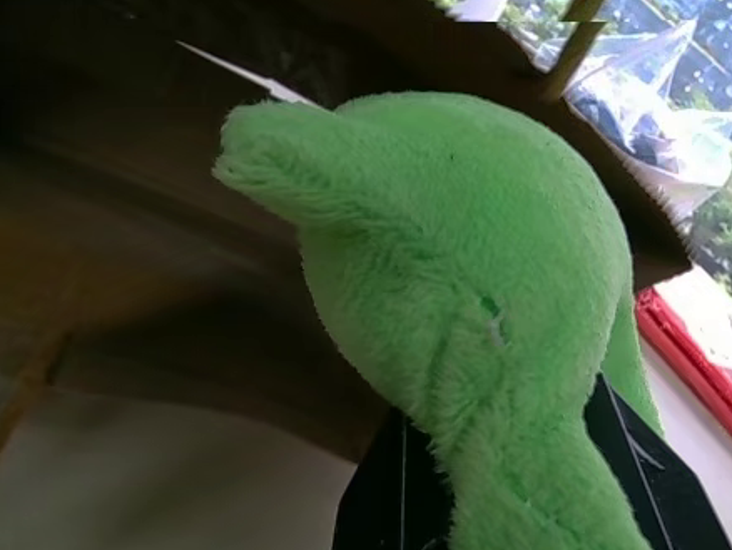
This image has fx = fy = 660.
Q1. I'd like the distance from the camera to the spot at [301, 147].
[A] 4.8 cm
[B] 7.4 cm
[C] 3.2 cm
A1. B

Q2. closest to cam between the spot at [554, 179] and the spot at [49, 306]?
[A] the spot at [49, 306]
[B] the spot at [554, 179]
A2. B

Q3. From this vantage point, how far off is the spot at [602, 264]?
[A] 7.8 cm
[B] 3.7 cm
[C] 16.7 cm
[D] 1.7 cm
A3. A

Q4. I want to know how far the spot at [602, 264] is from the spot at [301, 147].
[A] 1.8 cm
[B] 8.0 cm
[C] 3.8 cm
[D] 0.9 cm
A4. C

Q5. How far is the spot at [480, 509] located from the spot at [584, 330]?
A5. 2.3 cm

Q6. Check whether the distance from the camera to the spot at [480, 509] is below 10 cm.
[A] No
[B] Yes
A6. B

